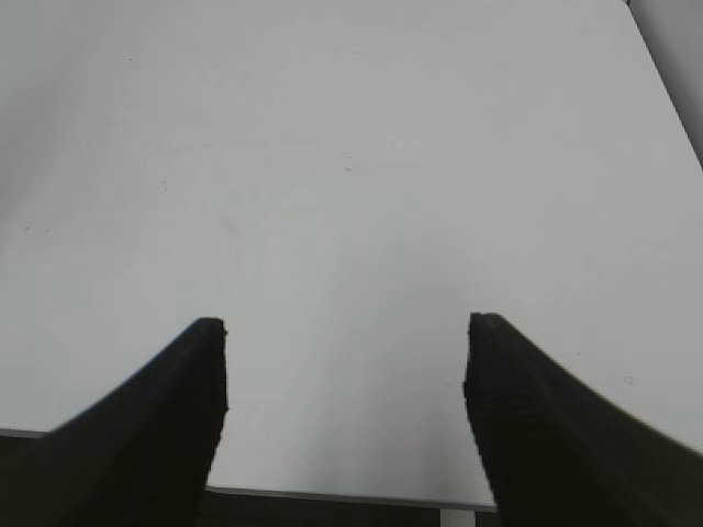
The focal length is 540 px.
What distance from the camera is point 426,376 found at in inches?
13.32

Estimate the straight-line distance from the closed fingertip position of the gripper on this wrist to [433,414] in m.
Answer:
0.22

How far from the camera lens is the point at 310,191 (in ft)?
1.42

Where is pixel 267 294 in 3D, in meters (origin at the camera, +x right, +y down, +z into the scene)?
(-0.060, 0.036, 0.373)

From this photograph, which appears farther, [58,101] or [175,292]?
[58,101]

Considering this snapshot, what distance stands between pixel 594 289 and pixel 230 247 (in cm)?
26.3

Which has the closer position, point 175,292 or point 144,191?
point 175,292

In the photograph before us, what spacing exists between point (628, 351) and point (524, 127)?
212 millimetres

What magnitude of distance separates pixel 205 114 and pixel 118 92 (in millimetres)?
90

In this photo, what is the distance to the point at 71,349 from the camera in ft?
1.14

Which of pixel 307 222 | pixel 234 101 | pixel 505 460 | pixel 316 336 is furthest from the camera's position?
pixel 234 101

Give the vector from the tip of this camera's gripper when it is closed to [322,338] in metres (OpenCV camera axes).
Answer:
(-0.020, 0.037, 0.232)

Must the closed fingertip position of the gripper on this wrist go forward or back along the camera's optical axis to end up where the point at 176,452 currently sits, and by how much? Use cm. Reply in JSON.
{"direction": "back", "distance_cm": 3.1}

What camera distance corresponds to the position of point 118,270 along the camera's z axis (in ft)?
1.27

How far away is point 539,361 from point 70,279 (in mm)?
367

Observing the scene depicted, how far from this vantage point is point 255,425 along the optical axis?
12.56 inches

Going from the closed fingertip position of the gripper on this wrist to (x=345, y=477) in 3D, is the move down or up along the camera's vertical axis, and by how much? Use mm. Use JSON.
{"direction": "down", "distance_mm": 106}

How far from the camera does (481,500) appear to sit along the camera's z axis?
29.8 cm

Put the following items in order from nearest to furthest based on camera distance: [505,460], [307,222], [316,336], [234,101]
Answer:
[505,460] < [316,336] < [307,222] < [234,101]

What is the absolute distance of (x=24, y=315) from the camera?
1.200 ft

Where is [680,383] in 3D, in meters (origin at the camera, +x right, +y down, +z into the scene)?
(0.204, 0.088, 0.339)

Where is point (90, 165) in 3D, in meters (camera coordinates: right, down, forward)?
(-0.219, -0.065, 0.451)

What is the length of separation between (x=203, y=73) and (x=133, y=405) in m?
0.48

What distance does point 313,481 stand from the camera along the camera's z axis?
11.87 inches

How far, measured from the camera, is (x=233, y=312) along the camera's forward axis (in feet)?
1.19

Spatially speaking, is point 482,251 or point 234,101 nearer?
point 482,251

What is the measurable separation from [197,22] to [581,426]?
1.893ft
